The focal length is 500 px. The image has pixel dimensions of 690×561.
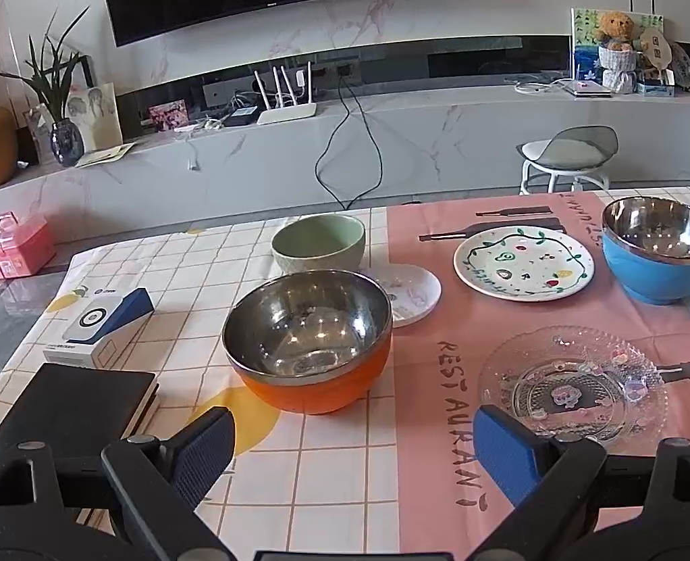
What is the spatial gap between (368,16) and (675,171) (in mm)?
1232

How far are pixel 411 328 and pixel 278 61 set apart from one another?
4.973 feet

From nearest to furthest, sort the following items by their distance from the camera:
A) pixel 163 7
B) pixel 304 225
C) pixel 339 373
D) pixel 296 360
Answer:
pixel 339 373, pixel 296 360, pixel 304 225, pixel 163 7

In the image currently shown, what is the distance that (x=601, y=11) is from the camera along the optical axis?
4.789 feet

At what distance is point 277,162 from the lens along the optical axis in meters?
1.648

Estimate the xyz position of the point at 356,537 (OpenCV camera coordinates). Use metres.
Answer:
(0.007, 0.160, 0.287)

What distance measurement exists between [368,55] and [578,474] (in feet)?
5.906

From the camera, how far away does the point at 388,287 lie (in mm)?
510

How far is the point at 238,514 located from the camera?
1.021 ft

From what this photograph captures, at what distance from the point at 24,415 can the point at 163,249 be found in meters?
0.343

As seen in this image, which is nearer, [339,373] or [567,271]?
[339,373]

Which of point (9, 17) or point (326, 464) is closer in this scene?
point (326, 464)

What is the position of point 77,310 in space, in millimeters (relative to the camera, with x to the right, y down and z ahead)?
(-303, 32, 515)

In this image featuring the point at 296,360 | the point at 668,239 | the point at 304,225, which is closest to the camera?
the point at 296,360

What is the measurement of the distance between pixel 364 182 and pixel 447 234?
3.642ft

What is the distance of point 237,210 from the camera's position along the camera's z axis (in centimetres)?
174.5

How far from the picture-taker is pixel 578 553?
0.184ft

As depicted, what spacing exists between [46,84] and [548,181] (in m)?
1.856

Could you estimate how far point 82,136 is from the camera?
70.11 inches

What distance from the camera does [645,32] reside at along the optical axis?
1.447 m

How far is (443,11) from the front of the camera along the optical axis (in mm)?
1559

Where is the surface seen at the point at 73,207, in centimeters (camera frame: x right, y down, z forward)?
(-106.8, -29.1, 176.6)

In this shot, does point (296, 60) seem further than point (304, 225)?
Yes
